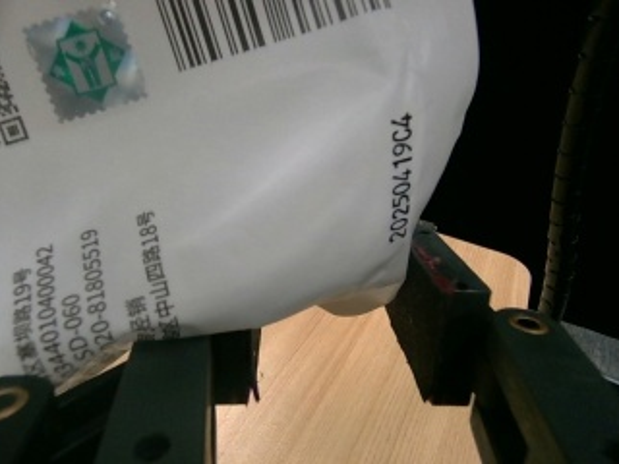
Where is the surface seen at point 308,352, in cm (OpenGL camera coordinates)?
(-0.1, -7.1, -24.8)

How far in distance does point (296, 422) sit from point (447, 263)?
0.520ft

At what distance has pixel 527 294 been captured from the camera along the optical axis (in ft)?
1.032

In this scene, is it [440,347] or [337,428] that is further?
[337,428]

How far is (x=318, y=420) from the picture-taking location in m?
0.212

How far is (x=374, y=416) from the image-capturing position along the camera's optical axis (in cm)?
21.8

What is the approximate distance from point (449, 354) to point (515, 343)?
0.013m

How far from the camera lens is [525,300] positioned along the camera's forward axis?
1.012ft

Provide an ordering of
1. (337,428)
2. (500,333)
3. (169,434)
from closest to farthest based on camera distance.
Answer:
1. (169,434)
2. (500,333)
3. (337,428)

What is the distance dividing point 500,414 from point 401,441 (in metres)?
0.153

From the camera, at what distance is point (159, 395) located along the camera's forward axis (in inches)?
2.12

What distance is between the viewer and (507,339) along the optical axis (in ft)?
0.226

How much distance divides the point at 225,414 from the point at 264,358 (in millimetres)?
41

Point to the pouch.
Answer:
(165, 165)

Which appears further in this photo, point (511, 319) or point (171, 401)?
point (511, 319)

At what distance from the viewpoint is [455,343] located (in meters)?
0.076

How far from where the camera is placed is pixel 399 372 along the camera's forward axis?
24.4 centimetres

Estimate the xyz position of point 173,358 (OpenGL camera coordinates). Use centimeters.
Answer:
(-2.0, -1.9, -6.1)
